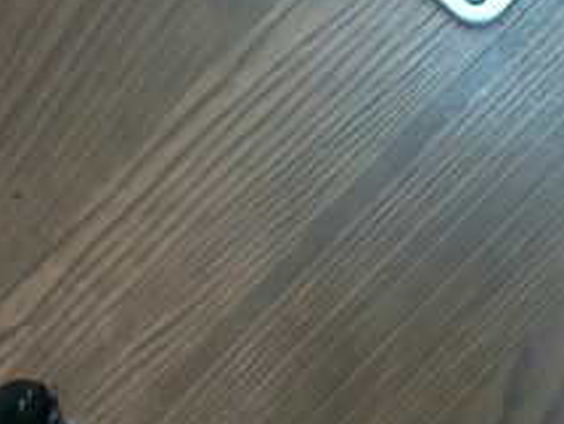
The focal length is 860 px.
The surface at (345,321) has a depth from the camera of 34 centimeters.
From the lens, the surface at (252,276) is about 35 centimeters away.
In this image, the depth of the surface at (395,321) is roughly 34 centimeters.
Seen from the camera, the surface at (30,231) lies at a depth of 38 centimeters.
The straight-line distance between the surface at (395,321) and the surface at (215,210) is 8 centimeters.
